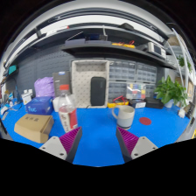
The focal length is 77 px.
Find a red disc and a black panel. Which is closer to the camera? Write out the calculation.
Red disc: at (145, 121), depth ≈ 39.4 cm
Black panel: at (98, 91), depth ≈ 53.6 cm
Compare the depths: 39.4 < 53.6
Answer: red disc
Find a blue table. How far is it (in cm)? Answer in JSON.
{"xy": [98, 136], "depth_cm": 31.4}
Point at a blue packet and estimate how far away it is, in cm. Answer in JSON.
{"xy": [39, 106], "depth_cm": 36.7}
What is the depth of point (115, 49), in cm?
44.4
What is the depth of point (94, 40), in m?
0.46
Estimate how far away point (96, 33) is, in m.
0.46
